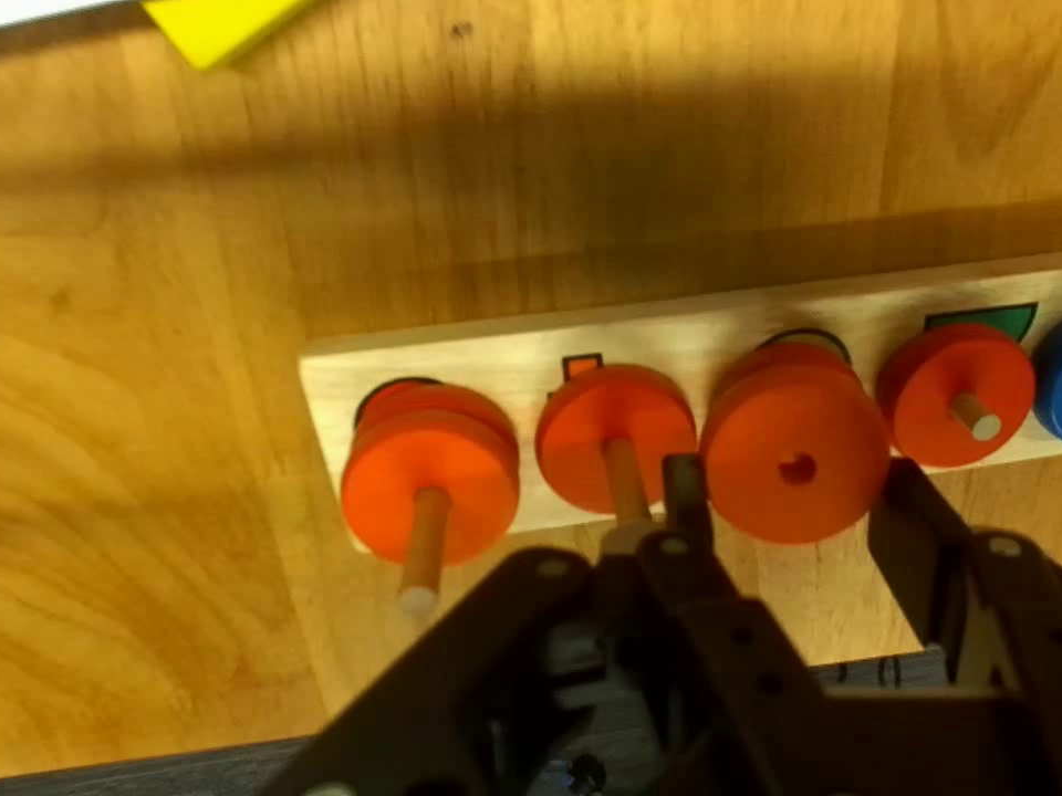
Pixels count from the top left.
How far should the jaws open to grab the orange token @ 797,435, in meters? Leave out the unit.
0.035
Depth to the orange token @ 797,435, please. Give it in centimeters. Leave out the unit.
15.7
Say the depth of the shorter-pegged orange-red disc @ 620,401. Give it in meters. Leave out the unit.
0.175
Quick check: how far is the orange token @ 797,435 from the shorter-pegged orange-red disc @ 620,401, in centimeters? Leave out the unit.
4.0
